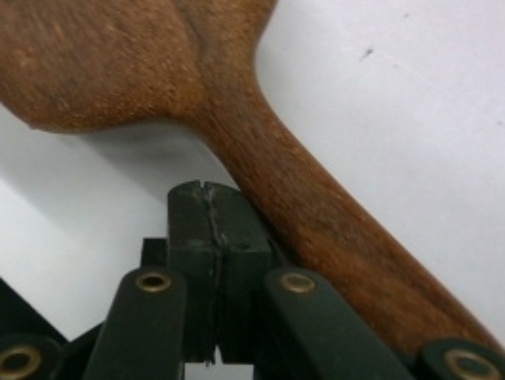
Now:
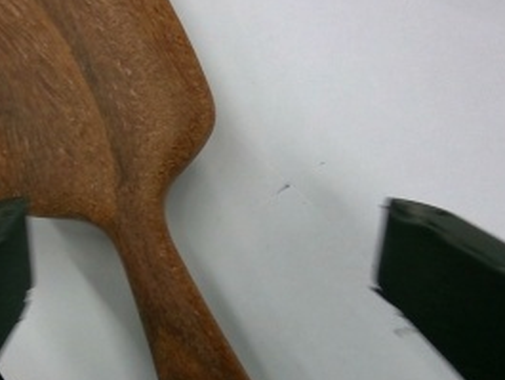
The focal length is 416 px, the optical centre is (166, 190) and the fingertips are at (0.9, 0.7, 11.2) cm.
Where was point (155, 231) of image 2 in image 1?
[259, 107]
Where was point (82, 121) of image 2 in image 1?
out of view
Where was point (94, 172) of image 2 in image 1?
[162, 47]
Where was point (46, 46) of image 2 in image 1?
out of view
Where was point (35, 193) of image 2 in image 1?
[88, 96]
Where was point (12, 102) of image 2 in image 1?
out of view
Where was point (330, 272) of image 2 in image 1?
[450, 139]
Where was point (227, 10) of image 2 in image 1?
out of view
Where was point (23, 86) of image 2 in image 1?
out of view
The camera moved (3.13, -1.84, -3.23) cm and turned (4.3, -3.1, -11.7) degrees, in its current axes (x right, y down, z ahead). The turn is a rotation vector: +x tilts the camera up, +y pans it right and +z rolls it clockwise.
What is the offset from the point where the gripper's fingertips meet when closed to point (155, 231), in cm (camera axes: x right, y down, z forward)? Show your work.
Match in image 1: (259, 107)
Lens distortion: small
Without the rotation = (259, 107) rotated by (-4.3, 3.1, 11.7) degrees = (294, 161)
Shift in x = 294 − 155 = 139 px
Pixels from centre = 294 − 166 = 128 px
Depth = (focal length × move right − pixels from centre × move ahead) ÷ shift = (416 × 3.13 − 128 × (-3.23)) ÷ 139 = (1302.08 − (-413.44)) ÷ 139 = 1715.52 ÷ 139 = 12.3 cm
Right of the camera = (x − centre x) × depth ÷ focal length = (155 − 166) × 12.3 ÷ 416 = -0.3 cm
Down from the camera = (y − centre y) × depth ÷ focal length = (231 − 190) × 12.3 ÷ 416 = 1.2 cm
Offset = (right, down, depth) − fingertips = (-0.3, 1.2, 12.3) − (0.9, 0.7, 11.2) = (-1.2, 0.5, 1.1) cm
Is that point where the fingertips would close? maybe
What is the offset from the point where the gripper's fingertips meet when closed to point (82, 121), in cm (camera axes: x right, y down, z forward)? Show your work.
Match in image 1: out of view, so can't triangulate
Depth ≈ 12.7 cm
Right of the camera = (x − centre x) × depth ÷ focal length = (82 − 166) × 12.7 ÷ 416 = -2.6 cm
Down from the camera = (y − centre y) × depth ÷ focal length = (121 − 190) × 12.7 ÷ 416 = -2.1 cm
Offset = (right, down, depth) − fingertips = (-2.6, -2.1, 12.7) − (0.9, 0.7, 11.2) = (-3.5, -2.8, 1.5) cm
Is that point where the fingertips would close? no
